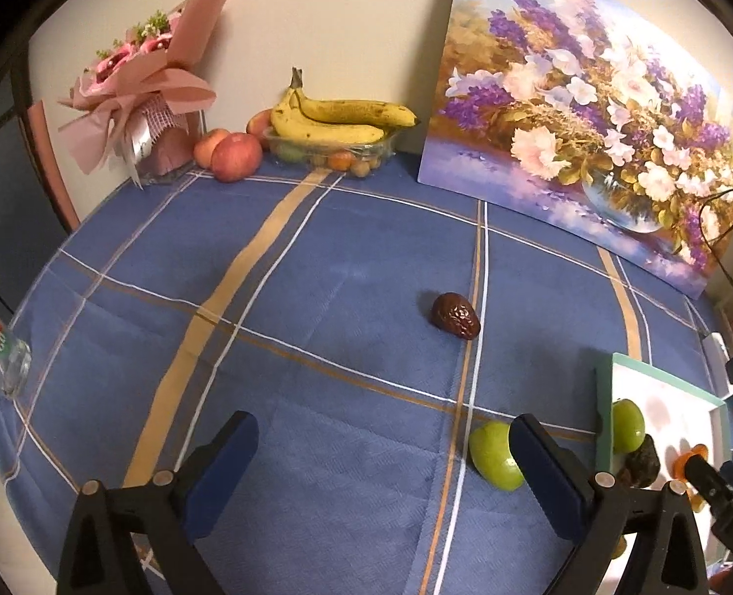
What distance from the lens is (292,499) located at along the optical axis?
159mm

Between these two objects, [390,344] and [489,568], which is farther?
[390,344]

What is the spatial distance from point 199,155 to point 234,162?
0.305 feet

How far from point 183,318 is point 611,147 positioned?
0.537 meters

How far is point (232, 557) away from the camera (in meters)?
0.127

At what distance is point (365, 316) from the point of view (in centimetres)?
25.0

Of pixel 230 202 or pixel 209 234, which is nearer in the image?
pixel 209 234

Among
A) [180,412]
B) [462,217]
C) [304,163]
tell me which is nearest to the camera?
[180,412]

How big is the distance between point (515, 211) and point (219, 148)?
421 mm

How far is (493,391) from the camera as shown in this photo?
21.4cm

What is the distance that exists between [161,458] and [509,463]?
246mm

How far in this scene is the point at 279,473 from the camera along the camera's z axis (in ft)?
0.556

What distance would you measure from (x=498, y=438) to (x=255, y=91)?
0.584m

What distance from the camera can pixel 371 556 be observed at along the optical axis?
0.137 meters

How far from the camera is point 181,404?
0.625 feet

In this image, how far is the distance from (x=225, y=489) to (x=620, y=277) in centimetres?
47.5

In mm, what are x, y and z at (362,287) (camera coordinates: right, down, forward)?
(-4, -9, 269)

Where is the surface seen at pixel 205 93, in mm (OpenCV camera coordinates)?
(-195, -250, 264)

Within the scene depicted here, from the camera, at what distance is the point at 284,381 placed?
21.1 cm

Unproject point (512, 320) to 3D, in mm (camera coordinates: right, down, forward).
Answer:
(135, 20, 256)

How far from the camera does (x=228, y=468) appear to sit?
76mm

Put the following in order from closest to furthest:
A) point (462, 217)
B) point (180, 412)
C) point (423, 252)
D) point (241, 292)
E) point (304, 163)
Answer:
1. point (180, 412)
2. point (241, 292)
3. point (423, 252)
4. point (462, 217)
5. point (304, 163)

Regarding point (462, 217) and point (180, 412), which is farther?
point (462, 217)
